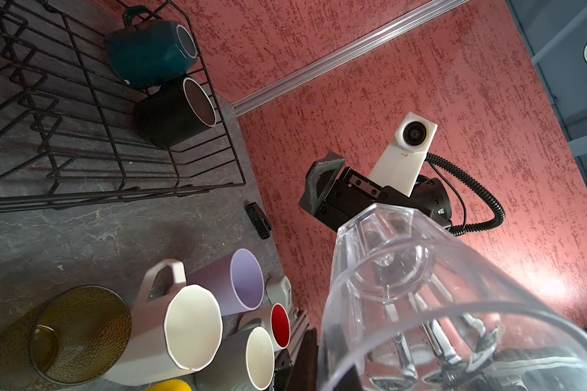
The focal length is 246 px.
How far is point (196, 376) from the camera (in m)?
0.375
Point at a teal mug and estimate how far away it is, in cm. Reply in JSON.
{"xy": [151, 50], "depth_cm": 38.5}
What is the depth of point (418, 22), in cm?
80.1
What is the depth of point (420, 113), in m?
0.804
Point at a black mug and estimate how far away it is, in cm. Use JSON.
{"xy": [173, 114], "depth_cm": 39.4}
